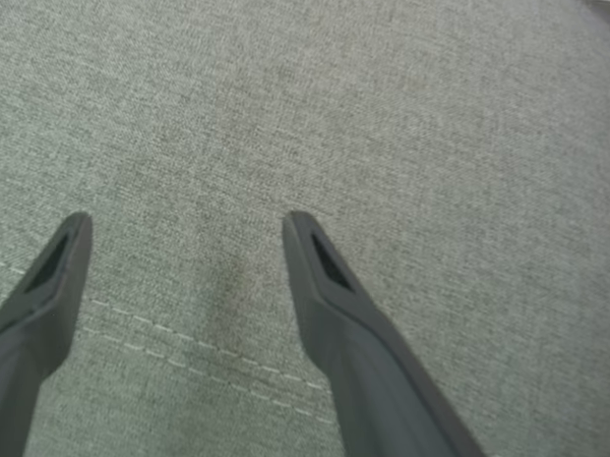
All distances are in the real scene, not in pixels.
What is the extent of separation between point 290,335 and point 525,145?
0.11m

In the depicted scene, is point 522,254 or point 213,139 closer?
point 213,139

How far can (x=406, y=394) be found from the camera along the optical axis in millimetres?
71

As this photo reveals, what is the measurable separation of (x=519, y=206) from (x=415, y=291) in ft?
0.17

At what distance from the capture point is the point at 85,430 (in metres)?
0.13

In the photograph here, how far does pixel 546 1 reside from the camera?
0.779ft

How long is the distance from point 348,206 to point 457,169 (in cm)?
4.3

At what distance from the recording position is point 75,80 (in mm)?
134

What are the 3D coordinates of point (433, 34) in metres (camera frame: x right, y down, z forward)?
(0.048, -0.075, 0.196)

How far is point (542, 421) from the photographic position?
0.15 metres

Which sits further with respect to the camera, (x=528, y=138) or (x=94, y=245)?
(x=528, y=138)

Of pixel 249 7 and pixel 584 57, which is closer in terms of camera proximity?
pixel 249 7

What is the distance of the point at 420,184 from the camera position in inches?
6.45

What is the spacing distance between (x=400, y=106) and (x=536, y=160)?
0.05 meters

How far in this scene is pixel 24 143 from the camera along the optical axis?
123mm

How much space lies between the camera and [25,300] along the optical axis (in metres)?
0.07

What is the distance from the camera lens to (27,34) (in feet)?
0.44

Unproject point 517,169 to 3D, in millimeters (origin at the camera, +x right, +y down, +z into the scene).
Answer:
(69, -20, 179)

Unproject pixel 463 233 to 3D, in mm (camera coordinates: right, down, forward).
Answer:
(47, 1, 162)

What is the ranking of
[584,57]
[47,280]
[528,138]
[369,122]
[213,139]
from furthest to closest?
[584,57], [528,138], [369,122], [213,139], [47,280]

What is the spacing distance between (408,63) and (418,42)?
0.01 metres

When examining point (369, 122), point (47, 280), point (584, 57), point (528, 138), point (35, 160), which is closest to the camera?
point (47, 280)
